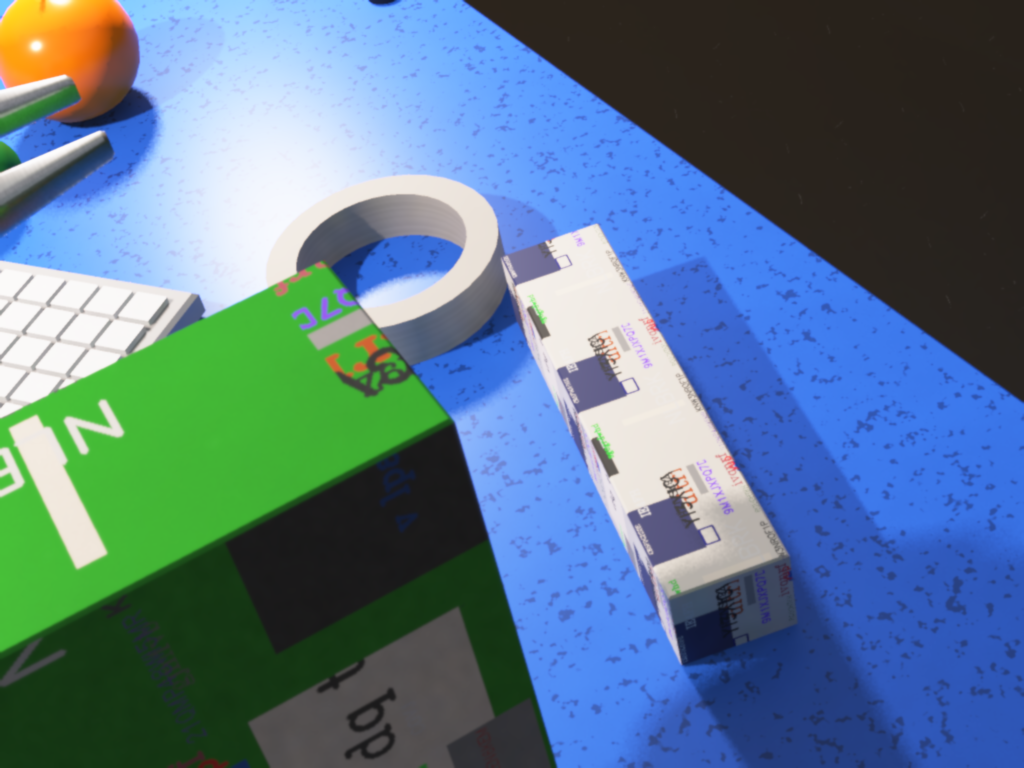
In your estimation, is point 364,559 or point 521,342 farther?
point 521,342

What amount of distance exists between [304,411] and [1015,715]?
0.319 metres

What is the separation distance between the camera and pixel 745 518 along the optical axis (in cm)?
58.6

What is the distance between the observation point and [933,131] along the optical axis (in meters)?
1.919

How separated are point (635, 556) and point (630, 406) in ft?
0.186

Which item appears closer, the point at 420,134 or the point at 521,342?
the point at 521,342

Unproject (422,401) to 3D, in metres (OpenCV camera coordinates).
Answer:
(-0.017, 0.003, 0.325)

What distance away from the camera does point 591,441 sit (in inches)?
24.65

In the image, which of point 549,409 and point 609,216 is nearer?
point 549,409

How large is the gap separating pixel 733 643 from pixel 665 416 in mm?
87

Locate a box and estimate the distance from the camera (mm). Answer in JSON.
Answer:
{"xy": [651, 448], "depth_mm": 617}

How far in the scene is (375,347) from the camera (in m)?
0.338

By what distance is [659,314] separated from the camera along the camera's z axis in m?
0.723

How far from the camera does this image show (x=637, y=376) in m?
0.645

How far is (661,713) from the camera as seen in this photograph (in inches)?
22.86

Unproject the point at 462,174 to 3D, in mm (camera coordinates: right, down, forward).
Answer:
(-23, -99, 820)

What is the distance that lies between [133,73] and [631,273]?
314mm

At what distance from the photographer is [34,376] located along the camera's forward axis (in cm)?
74.4
